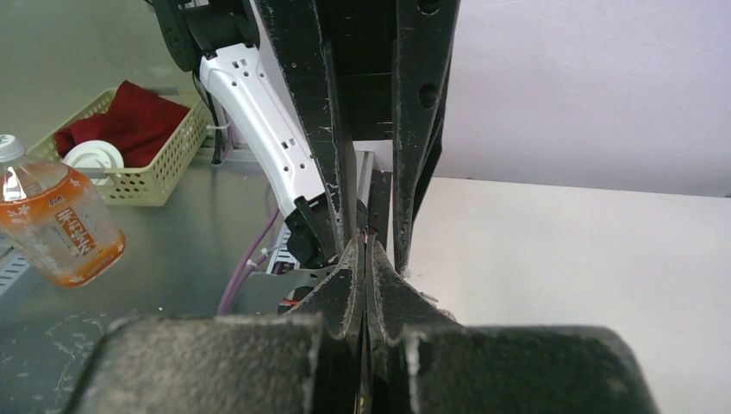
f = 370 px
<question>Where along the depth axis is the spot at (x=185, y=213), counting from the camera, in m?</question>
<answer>Close to 0.606 m.</answer>
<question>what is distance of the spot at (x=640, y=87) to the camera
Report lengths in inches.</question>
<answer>Roughly 24.2 in.</answer>
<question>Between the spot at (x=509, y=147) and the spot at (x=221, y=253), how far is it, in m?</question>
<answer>approx 0.544 m</answer>
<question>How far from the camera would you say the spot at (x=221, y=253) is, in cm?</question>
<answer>I'd say 54.6 cm.</answer>
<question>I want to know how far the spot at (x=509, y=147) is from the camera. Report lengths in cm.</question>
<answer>70.9 cm or so.</answer>
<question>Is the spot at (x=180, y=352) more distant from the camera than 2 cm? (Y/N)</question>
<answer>Y</answer>
